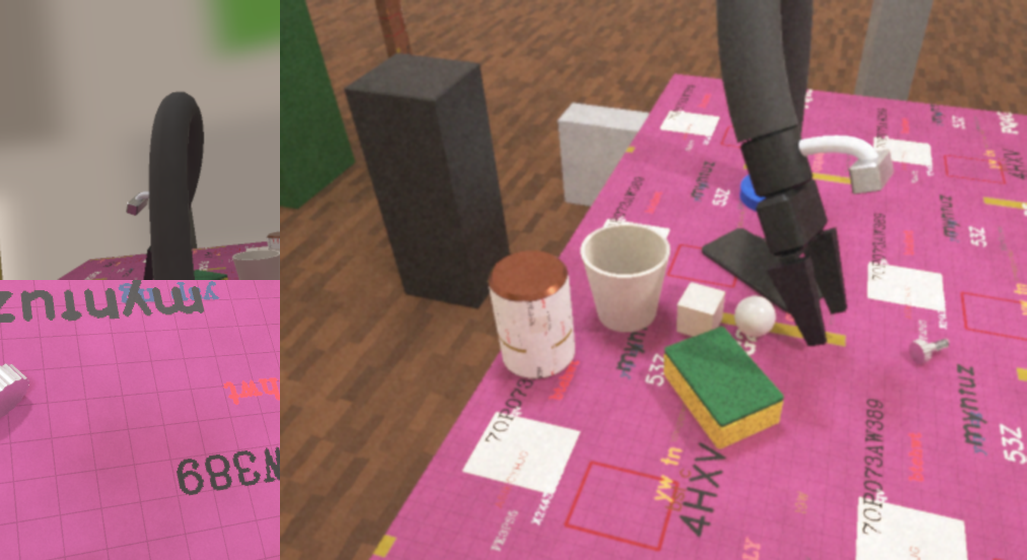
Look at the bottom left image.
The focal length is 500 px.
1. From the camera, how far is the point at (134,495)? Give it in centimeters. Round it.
21 cm.
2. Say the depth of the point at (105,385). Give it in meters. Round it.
Its depth is about 0.22 m.
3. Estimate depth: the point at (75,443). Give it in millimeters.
Its depth is about 210 mm.
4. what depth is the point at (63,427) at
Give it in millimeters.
I'd estimate 212 mm.
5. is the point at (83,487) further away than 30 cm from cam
no
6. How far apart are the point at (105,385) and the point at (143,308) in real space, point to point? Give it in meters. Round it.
About 0.05 m apart.
